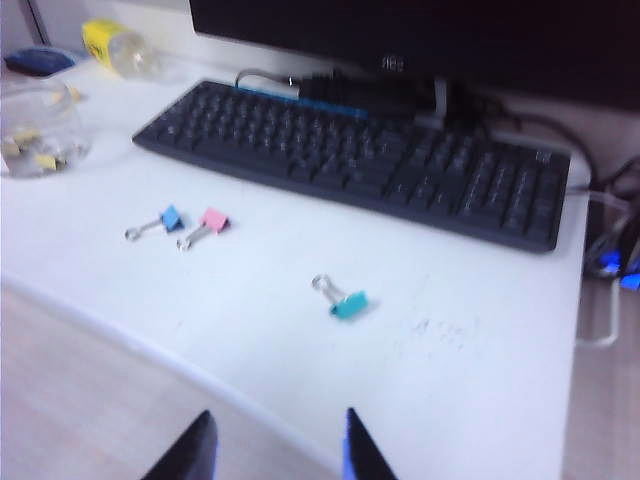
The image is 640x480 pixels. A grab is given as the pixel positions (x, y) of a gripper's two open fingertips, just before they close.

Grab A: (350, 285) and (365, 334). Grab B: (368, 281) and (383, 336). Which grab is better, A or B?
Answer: A

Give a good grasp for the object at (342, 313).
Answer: [[307, 332], [388, 289]]

